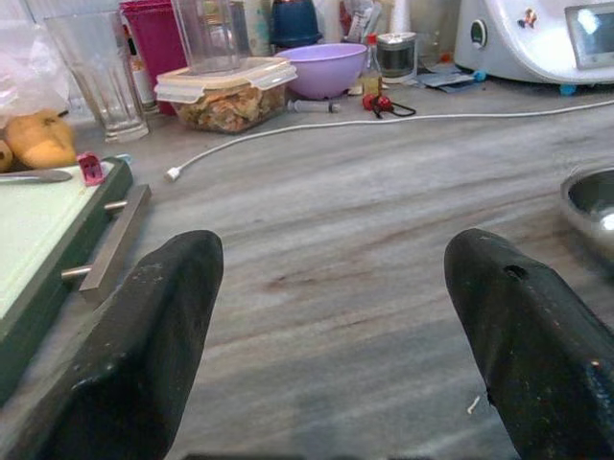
Question: Say which is more distant from the camera: pixel [199, 112] or pixel [496, 142].
Answer: pixel [199, 112]

Question: Estimate depth: pixel [405, 304]. In cm, please. Just the number.
Answer: 19.8

Question: Between pixel [59, 233] and pixel [57, 344], which is further from where the shot was taken?
Answer: pixel [59, 233]

Question: If I drew a straight line from pixel [496, 142] to pixel [57, 344], how long would it be? In cm, please. Just the number.
Answer: 37.3

Question: Depth to pixel [219, 223], please. In cm, please. Just the number.
Answer: 28.7

Question: What is the depth value of pixel [529, 178]? In cm, please. Just the number.
Answer: 29.8

Question: dist pixel [529, 178] to pixel [59, 233]? In cm, please. Just the number.
Answer: 33.8

